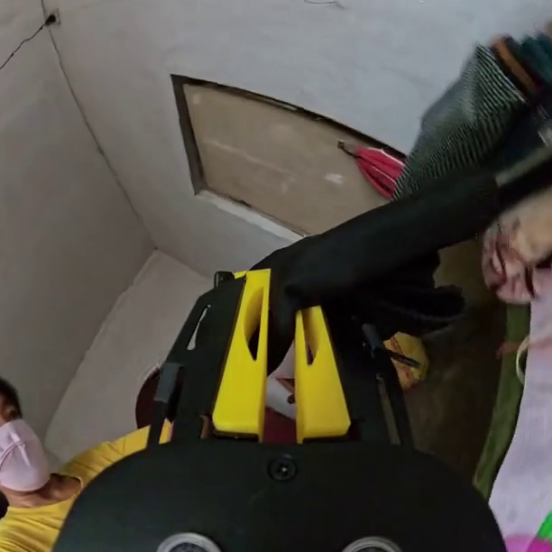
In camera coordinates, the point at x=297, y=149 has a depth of 1.1 meters.
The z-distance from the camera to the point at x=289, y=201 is 1.5 meters.
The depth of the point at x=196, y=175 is 1.6 meters.
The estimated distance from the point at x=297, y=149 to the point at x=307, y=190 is 0.3 meters.
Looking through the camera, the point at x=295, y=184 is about 1.3 meters away.
